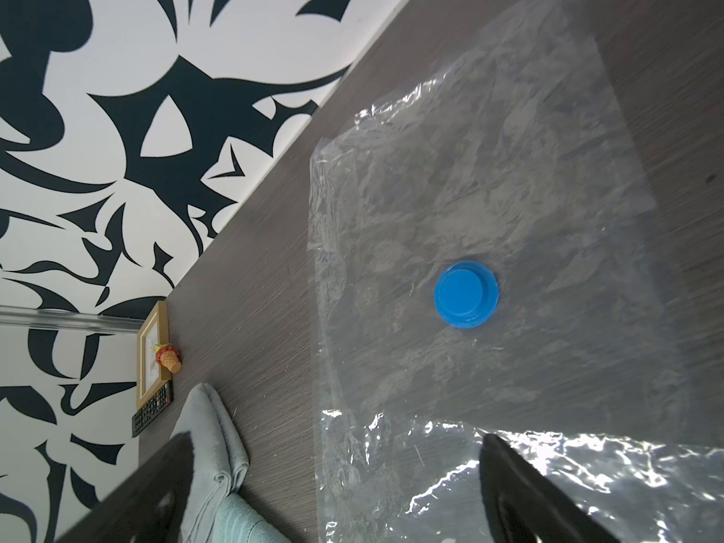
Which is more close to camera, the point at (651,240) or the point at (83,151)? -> the point at (651,240)
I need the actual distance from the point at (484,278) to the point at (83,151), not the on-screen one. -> 23.2 inches
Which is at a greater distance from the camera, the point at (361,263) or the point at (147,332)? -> the point at (147,332)
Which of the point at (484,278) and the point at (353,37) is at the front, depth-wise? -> the point at (484,278)
